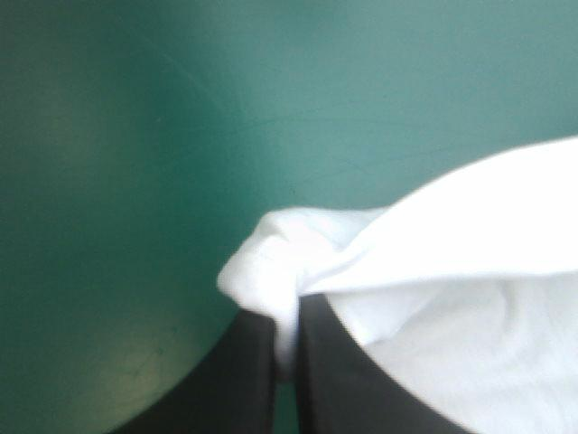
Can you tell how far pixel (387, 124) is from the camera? 27.3 cm.
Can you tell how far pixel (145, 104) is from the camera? 28.8 cm.
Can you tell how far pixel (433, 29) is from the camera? 28.3 cm.
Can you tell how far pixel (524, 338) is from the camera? 23.6 cm.
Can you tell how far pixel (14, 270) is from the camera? 27.7 cm.
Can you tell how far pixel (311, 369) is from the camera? 7.7 cm.
